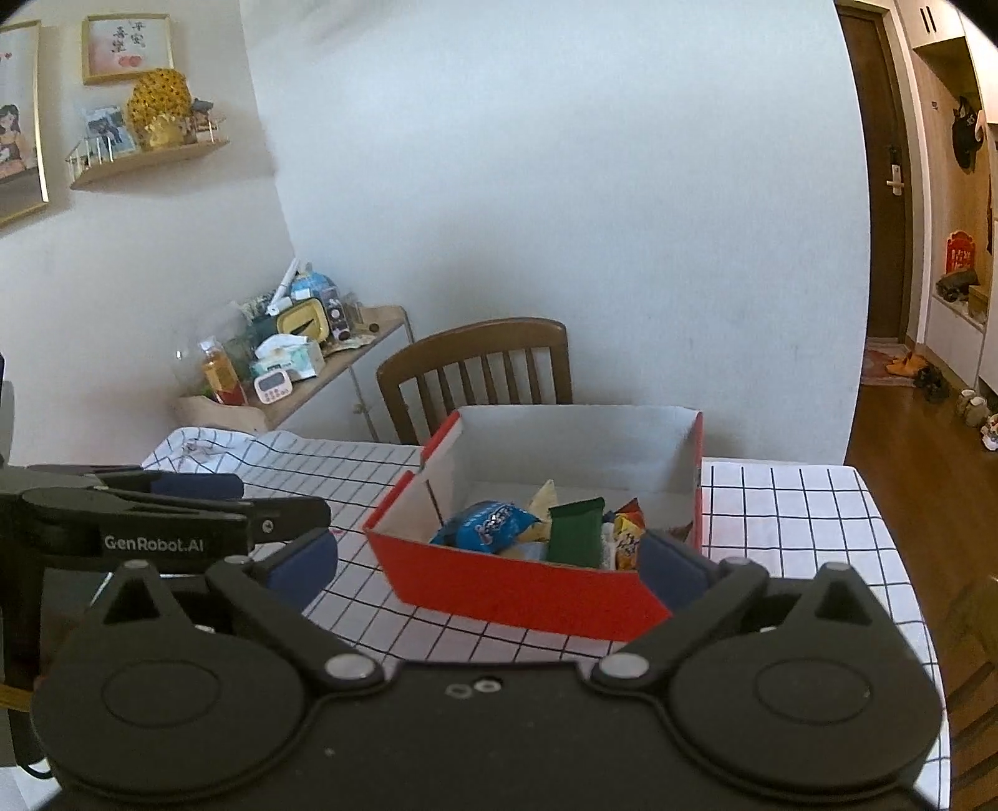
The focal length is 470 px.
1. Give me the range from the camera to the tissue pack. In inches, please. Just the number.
39.0
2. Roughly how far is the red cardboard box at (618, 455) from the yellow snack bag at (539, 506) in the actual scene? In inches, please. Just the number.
4.5
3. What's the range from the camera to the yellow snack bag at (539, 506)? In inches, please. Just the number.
17.8
